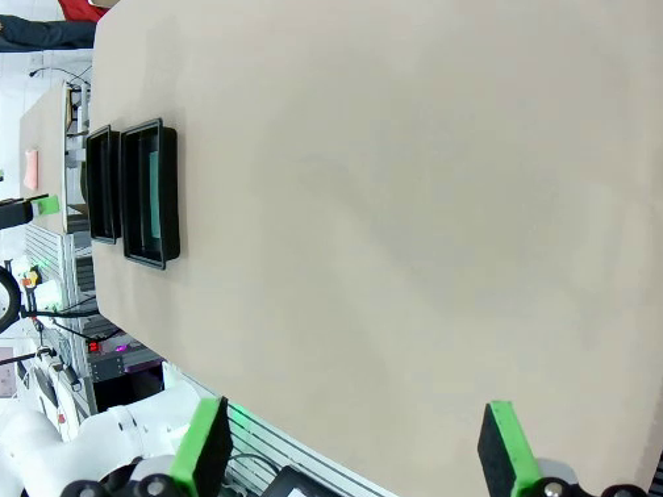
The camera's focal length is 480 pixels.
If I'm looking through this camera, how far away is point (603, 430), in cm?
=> I'd say 24.5 centimeters.
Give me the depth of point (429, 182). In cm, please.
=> 32.5 centimeters or so.
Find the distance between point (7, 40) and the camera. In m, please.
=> I'd estimate 2.225 meters.
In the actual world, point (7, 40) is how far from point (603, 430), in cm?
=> It's about 328.4 centimeters.
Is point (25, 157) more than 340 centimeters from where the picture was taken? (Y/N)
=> N
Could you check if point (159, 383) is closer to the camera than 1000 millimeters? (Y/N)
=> N
